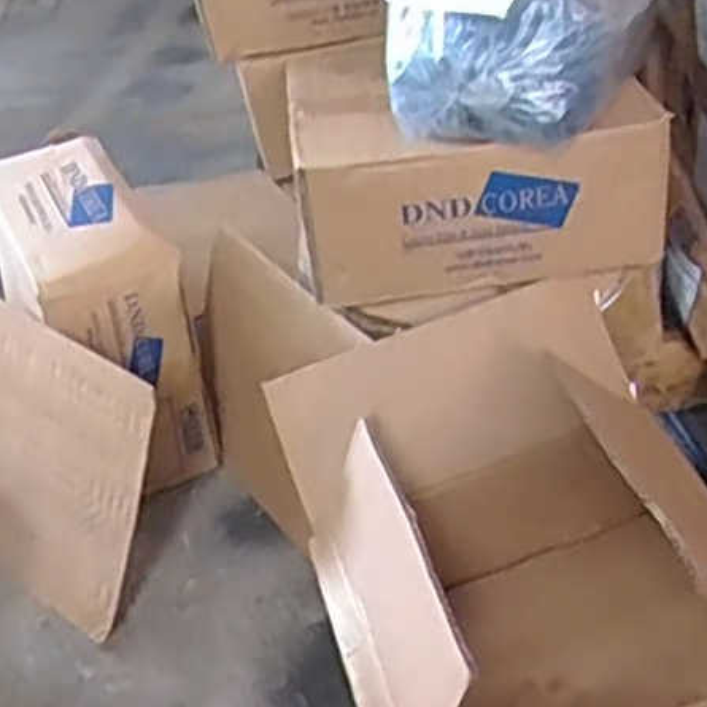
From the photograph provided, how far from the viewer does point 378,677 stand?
750mm

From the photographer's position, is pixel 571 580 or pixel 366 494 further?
pixel 571 580

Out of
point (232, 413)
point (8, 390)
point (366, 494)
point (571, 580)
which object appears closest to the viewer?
point (366, 494)

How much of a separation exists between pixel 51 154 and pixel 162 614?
0.53m

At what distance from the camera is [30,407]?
40.18 inches

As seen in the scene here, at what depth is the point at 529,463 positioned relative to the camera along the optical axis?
0.92 m

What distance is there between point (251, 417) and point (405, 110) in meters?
0.38

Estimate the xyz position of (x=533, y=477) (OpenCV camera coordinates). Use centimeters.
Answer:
(15.9, 10.9, 92.7)

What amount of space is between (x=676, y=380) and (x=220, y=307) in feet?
1.63

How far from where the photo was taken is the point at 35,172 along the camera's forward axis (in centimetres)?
116.6

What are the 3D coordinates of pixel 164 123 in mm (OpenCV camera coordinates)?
(-371, -453, 2072)

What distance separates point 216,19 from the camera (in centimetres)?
113.3

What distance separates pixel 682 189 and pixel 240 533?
23.26 inches

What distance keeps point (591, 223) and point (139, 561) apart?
1.789 feet

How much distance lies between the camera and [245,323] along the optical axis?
111.2 cm

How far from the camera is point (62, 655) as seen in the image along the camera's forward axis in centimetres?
98.6

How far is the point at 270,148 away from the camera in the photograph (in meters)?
1.15

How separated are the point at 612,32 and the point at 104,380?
533 mm

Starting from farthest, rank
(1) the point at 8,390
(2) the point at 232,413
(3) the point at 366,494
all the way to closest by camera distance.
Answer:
(2) the point at 232,413
(1) the point at 8,390
(3) the point at 366,494

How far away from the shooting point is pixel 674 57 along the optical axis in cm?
111.1

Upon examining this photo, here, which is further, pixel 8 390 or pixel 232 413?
pixel 232 413

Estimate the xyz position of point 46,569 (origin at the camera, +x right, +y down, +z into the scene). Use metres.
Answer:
(-0.294, 0.207, 1.032)

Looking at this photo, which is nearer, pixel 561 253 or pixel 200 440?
pixel 561 253
